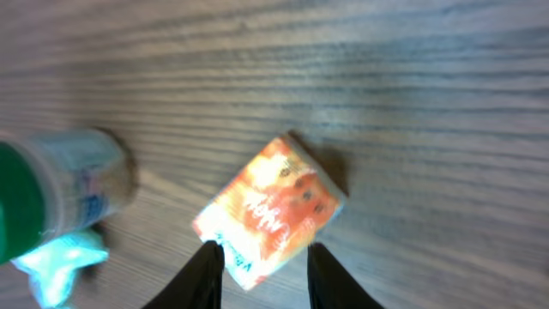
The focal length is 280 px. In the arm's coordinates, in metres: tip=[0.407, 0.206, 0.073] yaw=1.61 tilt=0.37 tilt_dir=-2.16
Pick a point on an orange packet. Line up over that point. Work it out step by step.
Orange packet: pixel (263, 218)
Spot straight below the gripper: (299, 205)
Gap right in the picture ≈ -0.017 m
Gap up in the picture ≈ -0.008 m
Picture right, in the arm's axes = (cos(yaw), sin(yaw)) = (cos(1.61), sin(1.61)) = (-0.039, 0.999)
Picture up, in the arm's axes = (-sin(yaw), cos(yaw)) = (-0.999, -0.039)
Move = gap right · picture right + gap up · picture up = -0.017 · (-0.039, 0.999) + (-0.008) · (-0.999, -0.039) = (0.009, -0.017) m
New position = tip + move = (0.407, 0.206) + (0.009, -0.017) = (0.416, 0.189) m
Distance to move = √(0.009² + (-0.017)²) = 0.019 m
Lined up to begin with (within 0.02 m)? 0.019 < 0.02, so yes
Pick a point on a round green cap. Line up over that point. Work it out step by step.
Round green cap: pixel (21, 196)
Spot straight below the gripper: (299, 205)
Gap right in the picture ≈ -0.132 m
Gap up in the picture ≈ 0.003 m
Picture right, in the arm's axes = (cos(yaw), sin(yaw)) = (cos(1.61), sin(1.61)) = (-0.039, 0.999)
Picture up, in the arm's axes = (-sin(yaw), cos(yaw)) = (-0.999, -0.039)
Move = gap right · picture right + gap up · picture up = -0.132 · (-0.039, 0.999) + 0.003 · (-0.999, -0.039) = (0.002, -0.132) m
New position = tip + move = (0.407, 0.206) + (0.002, -0.132) = (0.409, 0.074) m
Distance to move = √(0.002² + (-0.132)²) = 0.132 m
Lined up to begin with (within 0.02 m)? 0.132 ≥ 0.02, so no
